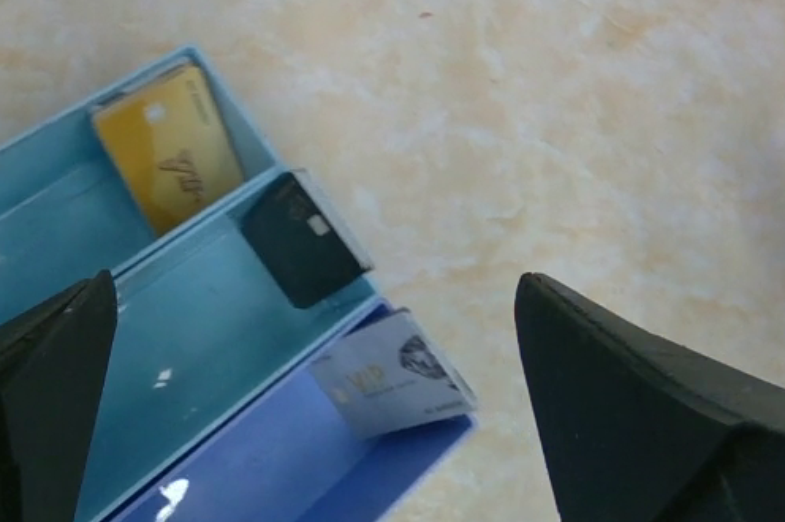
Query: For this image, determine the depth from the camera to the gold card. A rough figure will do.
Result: About 13 in from the camera.
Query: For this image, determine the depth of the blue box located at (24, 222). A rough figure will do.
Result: About 14 in from the camera.
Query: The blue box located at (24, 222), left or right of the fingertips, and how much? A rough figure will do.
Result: My estimate is 6 in to the left.
